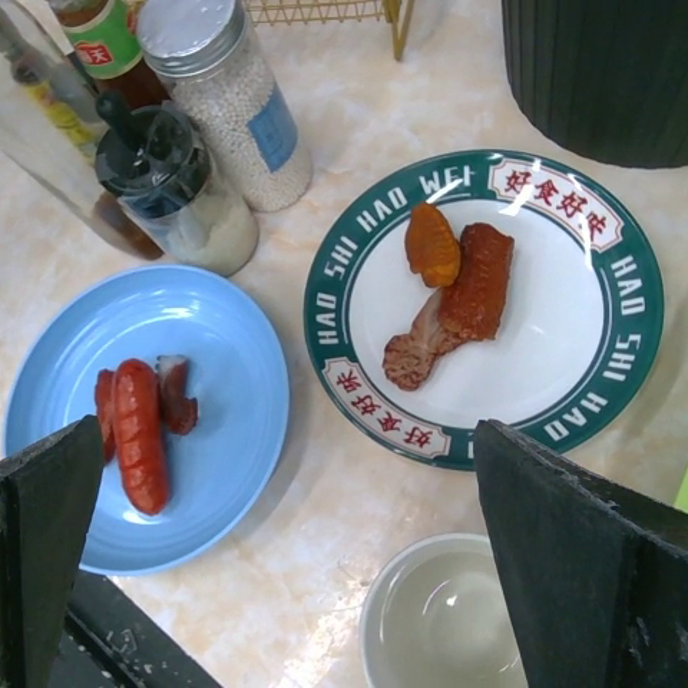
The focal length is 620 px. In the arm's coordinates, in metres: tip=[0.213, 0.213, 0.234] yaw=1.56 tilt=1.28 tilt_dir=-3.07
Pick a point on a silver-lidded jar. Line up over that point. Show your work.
Silver-lidded jar: pixel (198, 42)
Where the gripper would land: (397, 534)
Offset right in the picture ≈ -0.067 m
Offset up in the picture ≈ 0.222 m
Picture right, in the arm's axes = (cos(yaw), sin(yaw)) = (cos(1.56), sin(1.56)) = (0.011, 1.000)
Picture up, in the arm's axes = (-sin(yaw), cos(yaw)) = (-1.000, 0.011)
Move = offset right · picture right + offset up · picture up = -0.067 · (0.011, 1.000) + 0.222 · (-1.000, 0.011) = (-0.223, -0.065) m
Goal = tip + move = (0.213, 0.213) + (-0.223, -0.065) = (-0.010, 0.148) m
Length of the move = √((-0.223)² + (-0.065)²) = 0.232 m
Already lined up (within 0.02 m)? 0.232 ≥ 0.02, so no
